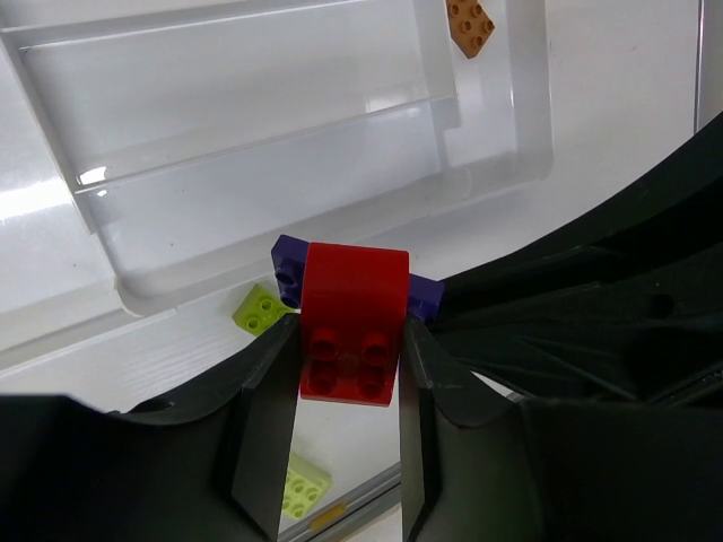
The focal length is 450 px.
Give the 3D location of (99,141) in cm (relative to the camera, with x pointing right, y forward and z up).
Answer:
(-15.6, 26.2, 8.0)

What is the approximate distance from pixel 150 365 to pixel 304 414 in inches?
5.17

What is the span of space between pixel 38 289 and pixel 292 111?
197mm

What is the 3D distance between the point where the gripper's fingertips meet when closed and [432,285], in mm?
35

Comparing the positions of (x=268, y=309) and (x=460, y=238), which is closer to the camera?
(x=268, y=309)

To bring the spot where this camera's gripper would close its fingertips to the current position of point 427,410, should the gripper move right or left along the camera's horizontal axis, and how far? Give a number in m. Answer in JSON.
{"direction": "right", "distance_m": 0.017}

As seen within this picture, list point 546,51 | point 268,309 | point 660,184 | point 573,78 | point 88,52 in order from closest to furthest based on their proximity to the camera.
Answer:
1. point 660,184
2. point 88,52
3. point 268,309
4. point 546,51
5. point 573,78

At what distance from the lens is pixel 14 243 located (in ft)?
0.839

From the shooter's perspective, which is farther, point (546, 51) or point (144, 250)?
point (546, 51)

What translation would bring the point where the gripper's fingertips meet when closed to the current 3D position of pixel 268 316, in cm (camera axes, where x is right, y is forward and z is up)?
(-6.1, 17.1, -1.3)

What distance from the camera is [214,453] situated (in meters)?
0.065

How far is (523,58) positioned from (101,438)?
0.422m

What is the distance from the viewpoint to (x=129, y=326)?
292 millimetres

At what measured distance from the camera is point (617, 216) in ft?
0.458

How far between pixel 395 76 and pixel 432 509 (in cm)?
32.9

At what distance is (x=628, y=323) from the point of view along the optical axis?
0.125 m

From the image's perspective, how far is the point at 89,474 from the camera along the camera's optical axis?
42 mm

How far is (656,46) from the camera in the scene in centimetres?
47.0

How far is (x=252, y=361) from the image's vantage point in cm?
9.9

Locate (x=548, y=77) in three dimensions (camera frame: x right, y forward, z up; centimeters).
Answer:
(15.3, 36.1, 16.2)

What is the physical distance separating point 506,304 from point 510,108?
31.0 centimetres

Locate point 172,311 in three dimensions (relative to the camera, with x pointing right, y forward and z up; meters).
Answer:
(-0.115, 0.270, -0.022)

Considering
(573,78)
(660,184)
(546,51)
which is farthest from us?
(573,78)

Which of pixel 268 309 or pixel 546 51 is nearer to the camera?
pixel 268 309

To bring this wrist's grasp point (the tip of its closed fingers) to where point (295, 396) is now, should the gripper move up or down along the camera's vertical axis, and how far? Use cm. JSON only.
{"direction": "down", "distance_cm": 2.0}

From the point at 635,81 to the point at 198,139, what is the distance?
17.82 inches

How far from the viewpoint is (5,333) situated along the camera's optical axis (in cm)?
26.3
